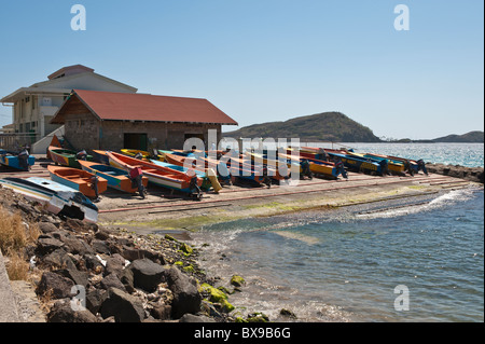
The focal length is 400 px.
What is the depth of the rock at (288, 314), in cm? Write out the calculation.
Edges: (279, 313), (297, 317)
Actual size ≈ 36.8 cm
Size in pixels = √((297 − 279)² + (317 − 313)²) = 18 px
Depth = focal length × actual size ÷ size in pixels = 400 × 36.8 ÷ 18 = 817.8 cm
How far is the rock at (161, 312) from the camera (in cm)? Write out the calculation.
Edges: (150, 312), (171, 312)
Actual size ≈ 33.4 cm
Size in pixels = 171 − 150 = 21 px
Depth = focal length × actual size ÷ size in pixels = 400 × 33.4 ÷ 21 = 636.2 cm
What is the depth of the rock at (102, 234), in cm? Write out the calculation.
Edges: (94, 234), (109, 234)
Actual size ≈ 35.9 cm
Size in pixels = 109 − 94 = 15 px
Depth = focal length × actual size ÷ size in pixels = 400 × 35.9 ÷ 15 = 957.3 cm
